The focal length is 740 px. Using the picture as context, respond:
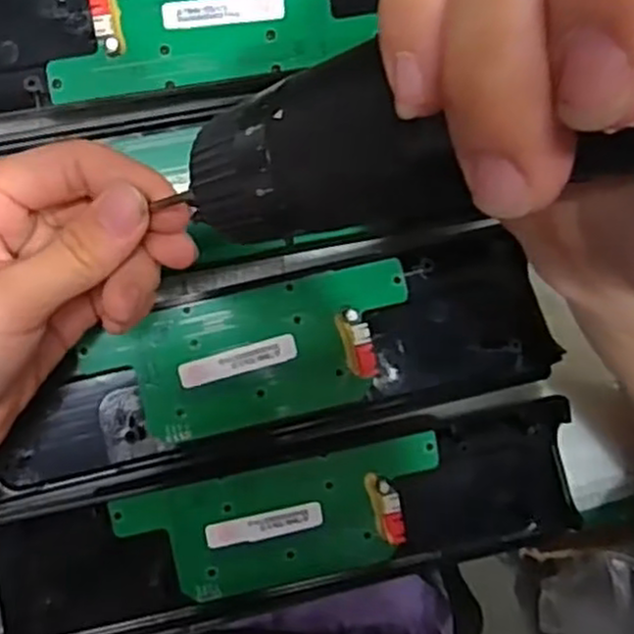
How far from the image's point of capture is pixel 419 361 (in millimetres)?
326

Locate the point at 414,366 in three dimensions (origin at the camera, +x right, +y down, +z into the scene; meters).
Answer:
(0.040, 0.021, 0.326)

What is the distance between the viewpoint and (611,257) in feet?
0.46

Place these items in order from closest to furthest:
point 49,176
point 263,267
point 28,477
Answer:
point 49,176, point 28,477, point 263,267

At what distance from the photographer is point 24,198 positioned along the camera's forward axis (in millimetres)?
221

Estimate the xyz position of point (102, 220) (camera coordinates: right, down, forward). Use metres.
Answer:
(-0.065, -0.029, 0.215)

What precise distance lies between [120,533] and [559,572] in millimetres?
976

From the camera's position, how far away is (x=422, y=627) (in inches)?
17.37

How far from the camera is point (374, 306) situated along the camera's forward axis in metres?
0.31

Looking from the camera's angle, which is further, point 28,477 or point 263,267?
point 263,267

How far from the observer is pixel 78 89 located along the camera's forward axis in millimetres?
285

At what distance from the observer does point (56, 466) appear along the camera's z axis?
0.29m

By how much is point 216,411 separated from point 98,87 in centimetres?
14.0

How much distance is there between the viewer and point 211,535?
0.30m

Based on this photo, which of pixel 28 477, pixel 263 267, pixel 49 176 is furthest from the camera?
pixel 263 267

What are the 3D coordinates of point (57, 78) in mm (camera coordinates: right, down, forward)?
(-104, -95, 282)

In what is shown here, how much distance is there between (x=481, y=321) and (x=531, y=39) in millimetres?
237

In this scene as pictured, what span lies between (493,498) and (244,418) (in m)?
0.12

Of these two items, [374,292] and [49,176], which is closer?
[49,176]

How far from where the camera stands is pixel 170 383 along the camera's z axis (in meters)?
0.30

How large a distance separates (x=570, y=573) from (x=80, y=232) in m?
1.07

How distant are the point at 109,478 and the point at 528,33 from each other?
24.7cm

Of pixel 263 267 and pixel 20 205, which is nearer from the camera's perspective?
pixel 20 205
